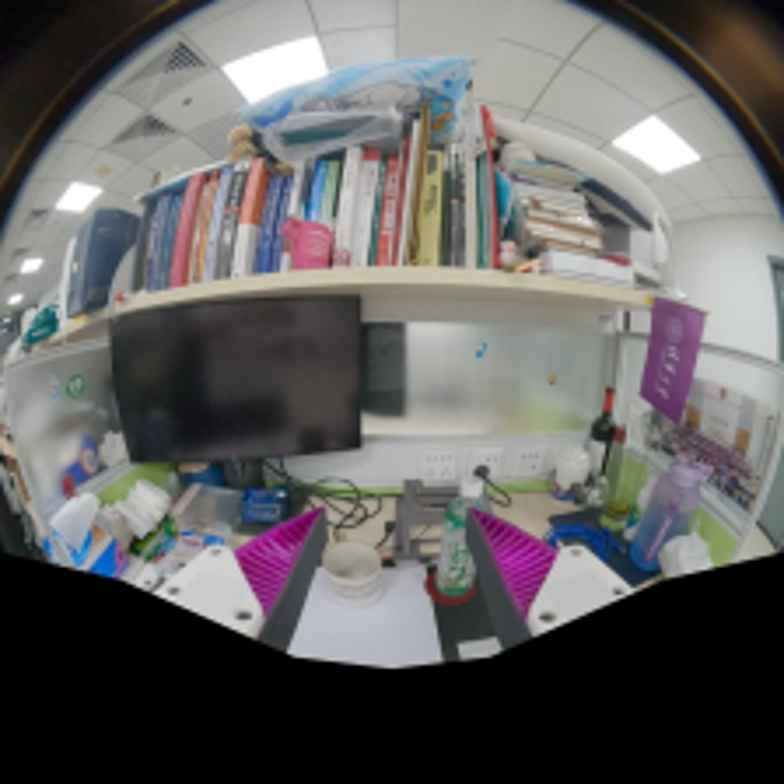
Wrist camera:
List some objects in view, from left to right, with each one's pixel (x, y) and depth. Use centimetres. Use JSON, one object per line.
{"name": "book", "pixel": [187, 218], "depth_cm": 41.6}
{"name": "black monitor", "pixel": [208, 379], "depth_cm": 51.9}
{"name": "book", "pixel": [239, 176], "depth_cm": 40.9}
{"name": "book", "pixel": [257, 183], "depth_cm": 41.3}
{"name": "book", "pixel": [264, 250], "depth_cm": 47.1}
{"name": "pink cup", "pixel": [309, 243], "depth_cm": 38.7}
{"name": "book", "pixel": [327, 218], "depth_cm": 43.7}
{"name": "book", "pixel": [351, 162], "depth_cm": 38.1}
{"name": "white bowl", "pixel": [355, 568], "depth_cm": 43.9}
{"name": "book", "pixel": [369, 166], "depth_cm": 40.0}
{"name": "book", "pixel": [390, 204], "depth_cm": 42.3}
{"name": "white paper sheet", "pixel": [400, 628], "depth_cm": 34.1}
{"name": "book", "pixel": [428, 250], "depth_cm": 43.7}
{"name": "clear green plastic bottle", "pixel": [456, 568], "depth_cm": 38.1}
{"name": "dark wine bottle", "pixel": [603, 428], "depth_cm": 61.1}

